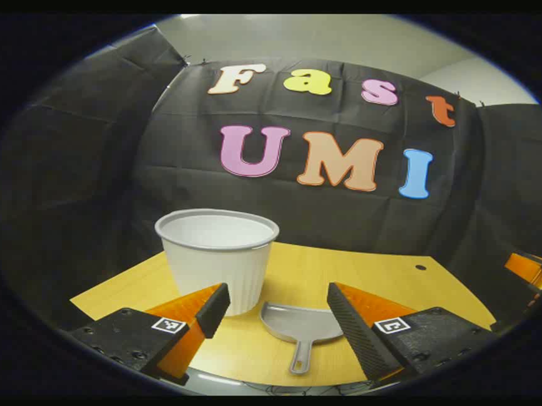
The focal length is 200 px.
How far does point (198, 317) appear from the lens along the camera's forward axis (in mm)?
76

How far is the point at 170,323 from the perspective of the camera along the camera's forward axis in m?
0.061

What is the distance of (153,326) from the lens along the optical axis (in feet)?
0.181

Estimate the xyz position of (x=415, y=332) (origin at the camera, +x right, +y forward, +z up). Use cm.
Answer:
(5.3, 4.3, -5.5)

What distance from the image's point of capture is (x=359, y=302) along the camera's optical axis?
0.285 ft

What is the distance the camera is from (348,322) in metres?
0.077

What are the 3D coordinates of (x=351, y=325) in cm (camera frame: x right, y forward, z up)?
(3.8, 7.2, -6.7)

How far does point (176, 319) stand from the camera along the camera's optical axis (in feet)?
0.227

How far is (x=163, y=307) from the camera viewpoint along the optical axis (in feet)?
0.259

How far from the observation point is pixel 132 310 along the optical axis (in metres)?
0.063

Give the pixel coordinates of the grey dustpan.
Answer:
(299, 327)

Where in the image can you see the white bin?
(218, 258)
